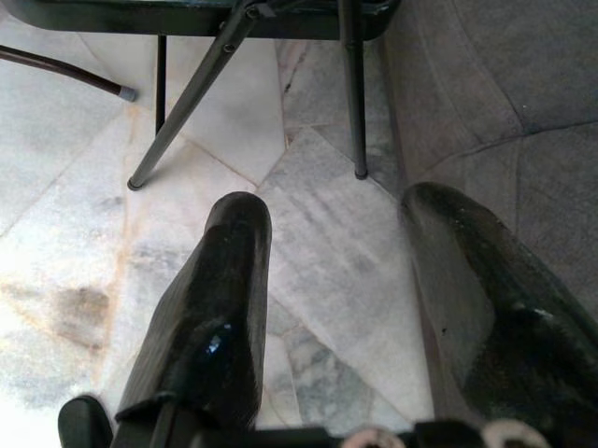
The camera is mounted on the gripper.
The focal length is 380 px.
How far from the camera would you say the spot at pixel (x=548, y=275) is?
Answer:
Roughly 6.3 centimeters
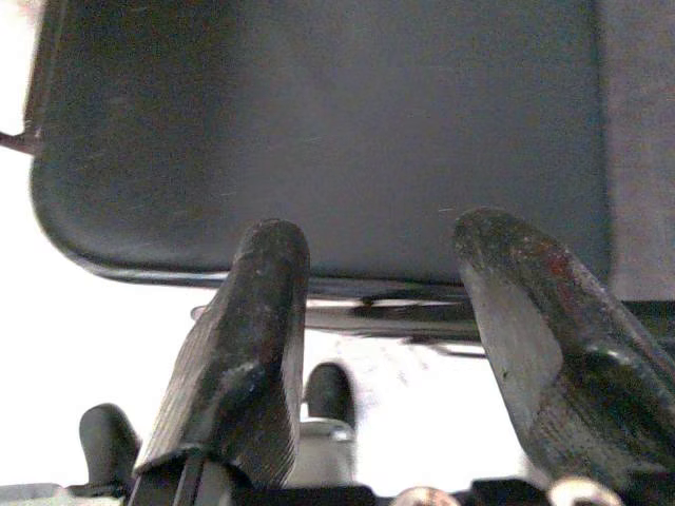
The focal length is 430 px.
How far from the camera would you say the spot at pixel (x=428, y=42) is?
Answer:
Roughly 29.4 centimeters
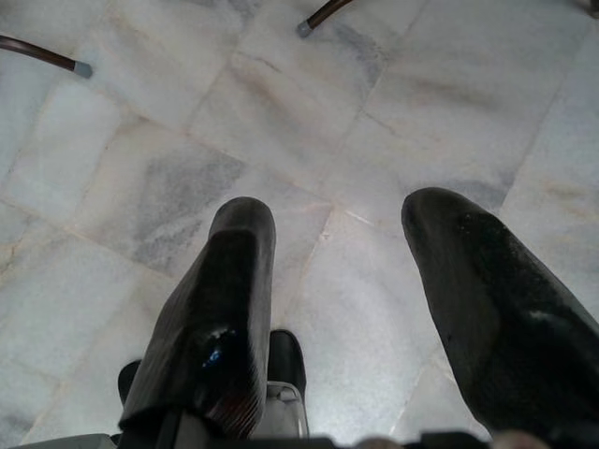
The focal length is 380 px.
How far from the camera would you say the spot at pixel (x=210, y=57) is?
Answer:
Roughly 74.1 centimeters
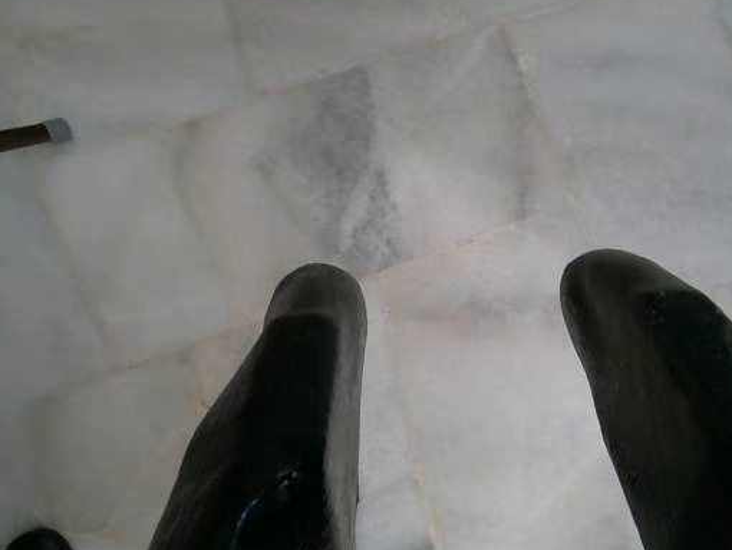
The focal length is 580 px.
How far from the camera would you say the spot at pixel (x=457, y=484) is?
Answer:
Roughly 63.5 centimeters
